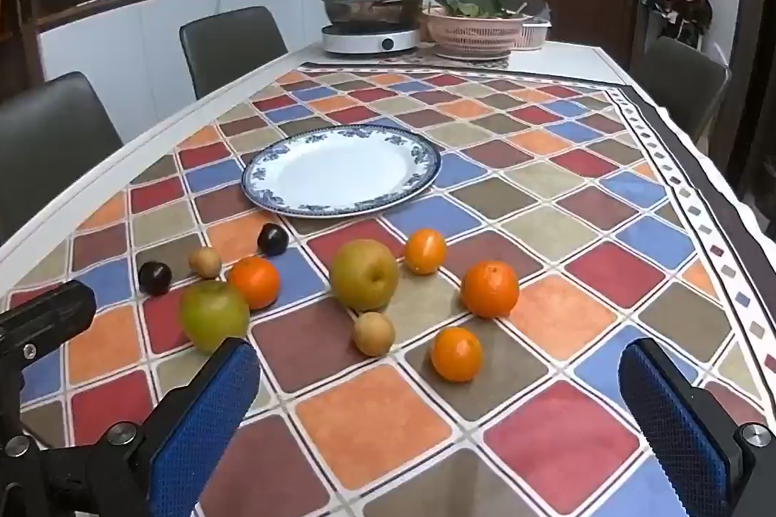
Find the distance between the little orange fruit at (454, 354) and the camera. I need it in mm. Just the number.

241

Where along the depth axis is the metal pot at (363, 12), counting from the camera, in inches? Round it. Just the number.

36

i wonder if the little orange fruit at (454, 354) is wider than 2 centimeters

yep

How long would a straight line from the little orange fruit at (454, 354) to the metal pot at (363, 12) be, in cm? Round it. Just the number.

88

